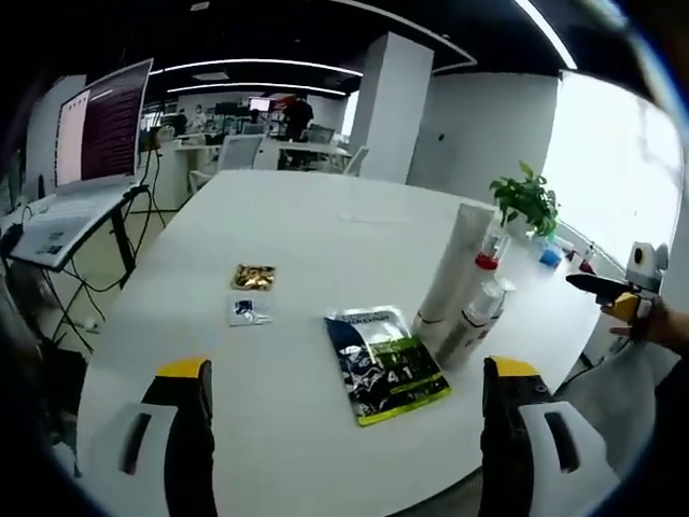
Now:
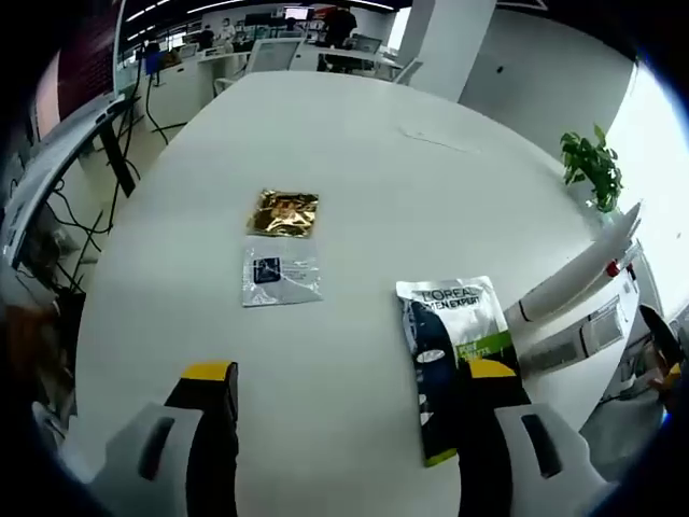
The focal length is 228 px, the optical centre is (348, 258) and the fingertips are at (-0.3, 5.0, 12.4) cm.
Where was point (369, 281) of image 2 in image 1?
[309, 312]
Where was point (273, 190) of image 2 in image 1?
[246, 264]
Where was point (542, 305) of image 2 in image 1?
[429, 305]
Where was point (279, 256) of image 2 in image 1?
[251, 299]
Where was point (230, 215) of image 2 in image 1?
[218, 278]
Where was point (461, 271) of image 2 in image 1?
[377, 302]
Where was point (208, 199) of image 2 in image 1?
[201, 268]
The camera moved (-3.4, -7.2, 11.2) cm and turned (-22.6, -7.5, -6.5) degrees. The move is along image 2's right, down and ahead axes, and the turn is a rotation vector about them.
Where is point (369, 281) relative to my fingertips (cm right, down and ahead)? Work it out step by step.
Match in image 1: (309, 312)
Lens distortion: small
Without the rotation = (309, 312) rotated by (22.6, 7.5, 6.5) degrees = (339, 218)
Disparity in y = 218 - 281 = -63 px
Pixels from centre = 218 - 258 = -40 px
Depth = (focal length × move down - pixels from centre × move ahead) / disparity = (228 × (-7.2) - (-40) × 11.2) / (-63) = (-1641.6 - (-448)) / (-63) = -1193.6 / (-63) = 18.9 cm
Right of the camera = (x - centre x) × depth / focal length = (369 - 348) × 18.9 / 228 = 1.7 cm
Down from the camera = (y - centre y) × depth / focal length = (281 - 258) × 18.9 / 228 = 1.9 cm
Offset = (right, down, depth) - fingertips = (1.7, 1.9, 18.9) - (-0.3, 5.0, 12.4) = (2.0, -3.1, 6.5) cm
Between the fingers? no
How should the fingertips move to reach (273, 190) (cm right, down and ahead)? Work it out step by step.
Match in image 1: (246, 264)
Lens distortion: too large to triangulate
Depth by eye ≈ 23.5 cm
Right of the camera ≈ -8.3 cm
Down from the camera ≈ -7.5 cm
Offset = (right, down, depth) - fingertips = (-8.3, -7.5, 23.5) - (-0.3, 5.0, 12.4) = (-8.0, -12.5, 11.1) cm
Between the fingers? no
